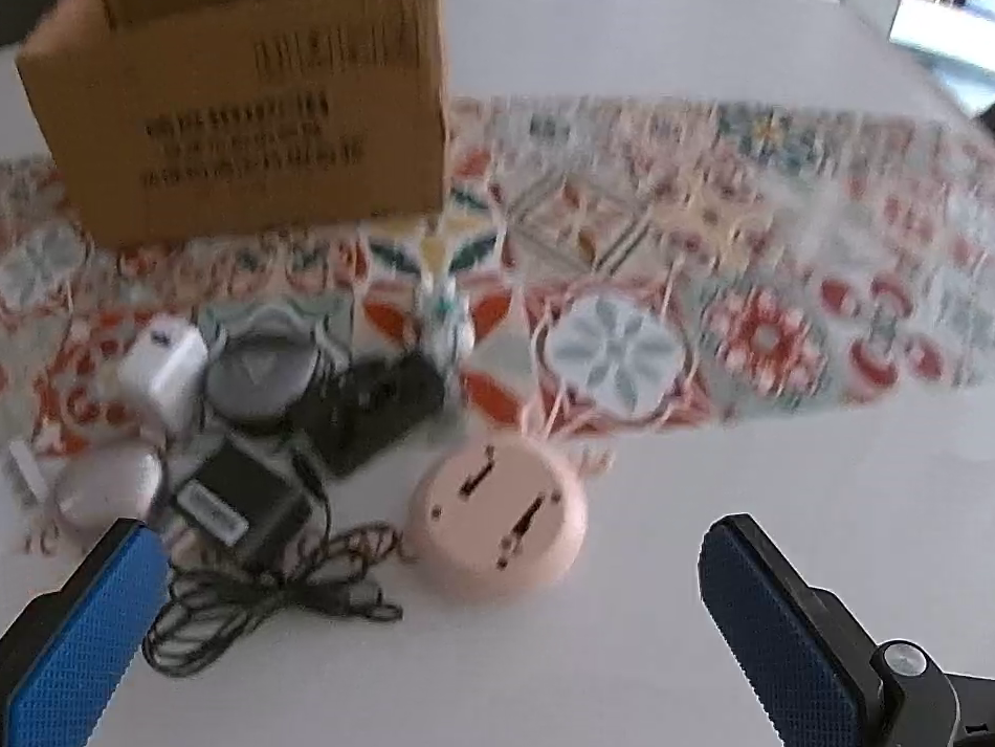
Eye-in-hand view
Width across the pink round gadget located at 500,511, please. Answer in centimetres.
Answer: 7 cm
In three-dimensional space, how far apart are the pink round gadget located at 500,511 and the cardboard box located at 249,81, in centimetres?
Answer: 24 cm
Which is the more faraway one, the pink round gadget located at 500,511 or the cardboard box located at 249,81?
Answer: the cardboard box
